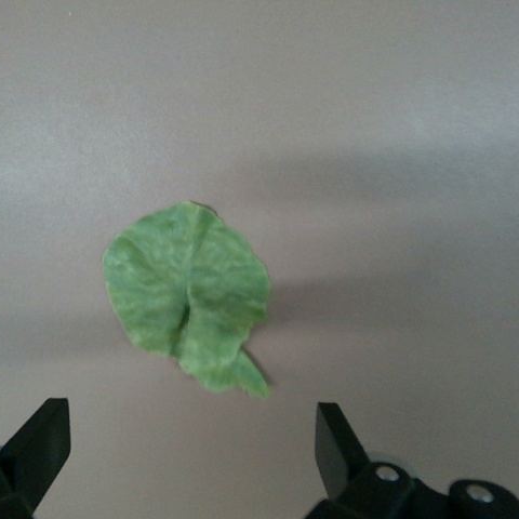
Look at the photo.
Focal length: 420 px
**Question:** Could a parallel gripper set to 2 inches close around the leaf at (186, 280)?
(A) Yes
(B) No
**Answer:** B

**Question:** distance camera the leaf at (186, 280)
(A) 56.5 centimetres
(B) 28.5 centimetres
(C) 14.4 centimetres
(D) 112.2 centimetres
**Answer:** B

